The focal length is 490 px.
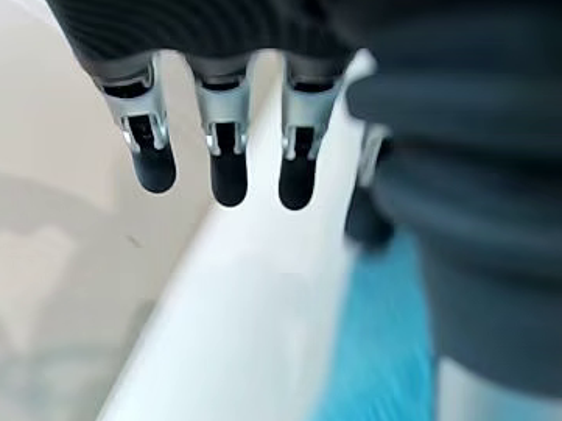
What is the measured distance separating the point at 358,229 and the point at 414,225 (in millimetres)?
90

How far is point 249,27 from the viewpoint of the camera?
0.265ft

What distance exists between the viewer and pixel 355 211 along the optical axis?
15.4cm

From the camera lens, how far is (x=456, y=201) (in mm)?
56

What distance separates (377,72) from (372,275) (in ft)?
0.28

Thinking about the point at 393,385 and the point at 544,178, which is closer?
the point at 544,178

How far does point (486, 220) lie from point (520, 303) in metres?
0.01

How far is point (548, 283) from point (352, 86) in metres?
0.03

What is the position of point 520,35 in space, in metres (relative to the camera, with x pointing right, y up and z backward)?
(0.023, 0.017, -0.049)

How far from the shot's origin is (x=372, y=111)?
63mm

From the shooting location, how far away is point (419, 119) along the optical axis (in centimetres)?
5.8

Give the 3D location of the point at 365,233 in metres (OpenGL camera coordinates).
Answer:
(0.026, -0.007, -0.147)

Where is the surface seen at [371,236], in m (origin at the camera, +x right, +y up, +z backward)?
(0.027, -0.008, -0.142)

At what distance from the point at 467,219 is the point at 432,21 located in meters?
0.02

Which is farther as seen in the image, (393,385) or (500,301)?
(393,385)

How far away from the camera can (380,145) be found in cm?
7.3

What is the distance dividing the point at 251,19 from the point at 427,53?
1.31 inches

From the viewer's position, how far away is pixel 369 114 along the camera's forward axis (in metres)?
0.06

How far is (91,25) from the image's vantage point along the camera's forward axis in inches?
3.36

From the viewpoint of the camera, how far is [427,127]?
0.06 m
